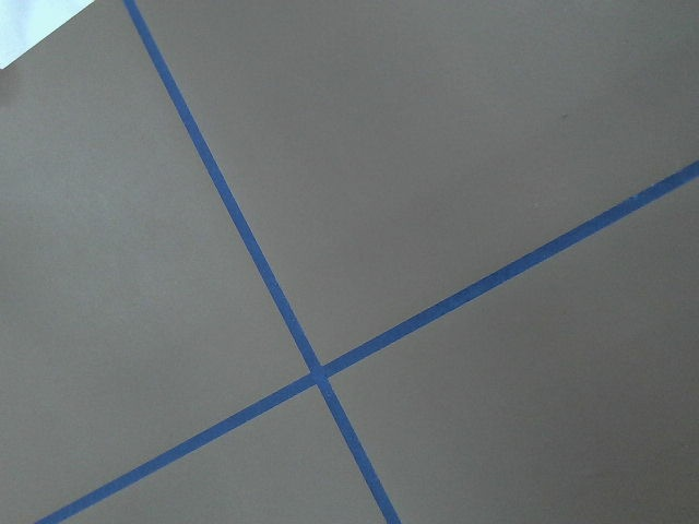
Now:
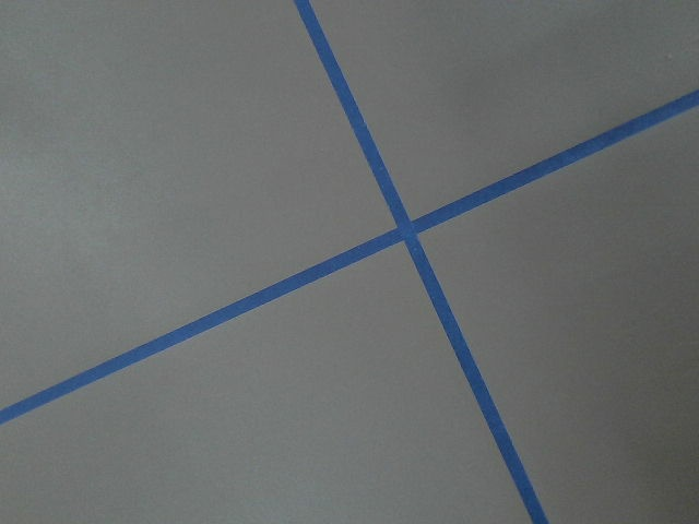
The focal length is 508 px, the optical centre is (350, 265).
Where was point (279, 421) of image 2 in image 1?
out of view
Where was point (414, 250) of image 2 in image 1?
[326, 393]
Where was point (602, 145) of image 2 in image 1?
[489, 286]
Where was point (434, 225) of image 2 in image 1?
[344, 368]
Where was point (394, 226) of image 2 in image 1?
[307, 372]
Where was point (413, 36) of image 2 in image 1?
[313, 197]
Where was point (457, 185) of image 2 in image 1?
[361, 330]
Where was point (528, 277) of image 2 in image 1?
[433, 414]
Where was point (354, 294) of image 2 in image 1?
[277, 436]
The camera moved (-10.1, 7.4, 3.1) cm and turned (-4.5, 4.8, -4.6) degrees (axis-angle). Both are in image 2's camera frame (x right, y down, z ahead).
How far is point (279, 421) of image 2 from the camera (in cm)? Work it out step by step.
Same point in image 1: out of view, so can't triangulate
Depth ~ 36.8 cm
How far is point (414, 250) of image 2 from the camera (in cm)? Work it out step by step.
Same point in image 1: (326, 393)
Lens distortion: small
Corrected for the turn = (326, 393) rotated by (4.5, -4.8, 4.6) degrees = (275, 348)
Disparity in x = 275 - 414 = -139 px
Pixels from centre = 275 - 350 = -75 px
Depth = (focal length * move right - pixels from centre * move ahead) / disparity = (508 * (-10.1) - (-75) * 3.1) / (-139) = (-5130.8 - (-232.5)) / (-139) = -4898.3 / (-139) = 35.2 cm
